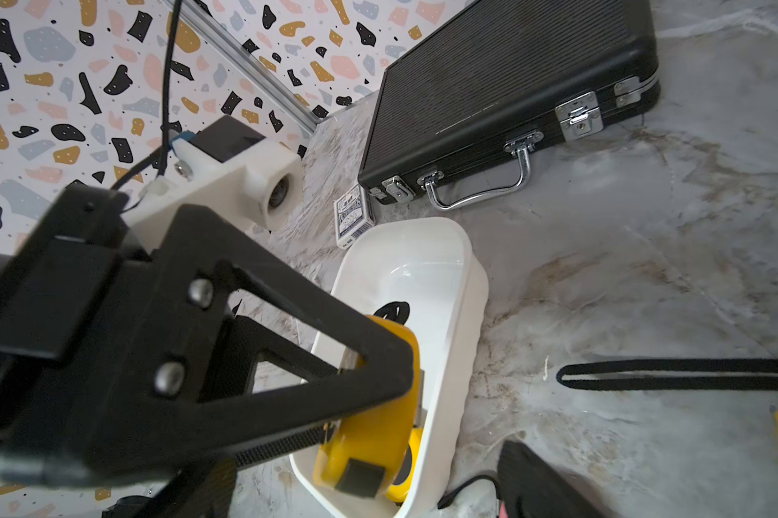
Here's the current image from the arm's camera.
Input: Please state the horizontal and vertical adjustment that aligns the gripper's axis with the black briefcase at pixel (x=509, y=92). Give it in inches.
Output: right by 4.9 in; up by 4.0 in
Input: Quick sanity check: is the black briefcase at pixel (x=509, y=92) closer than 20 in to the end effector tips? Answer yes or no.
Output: yes
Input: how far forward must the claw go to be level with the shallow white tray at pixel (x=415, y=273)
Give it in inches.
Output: approximately 10.6 in
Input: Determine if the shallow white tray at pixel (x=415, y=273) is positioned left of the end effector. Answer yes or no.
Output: no
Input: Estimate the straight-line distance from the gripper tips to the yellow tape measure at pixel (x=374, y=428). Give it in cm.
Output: approximately 0.9 cm
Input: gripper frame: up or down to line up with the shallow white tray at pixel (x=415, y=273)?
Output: down
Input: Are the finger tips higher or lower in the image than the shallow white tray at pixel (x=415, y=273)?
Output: lower
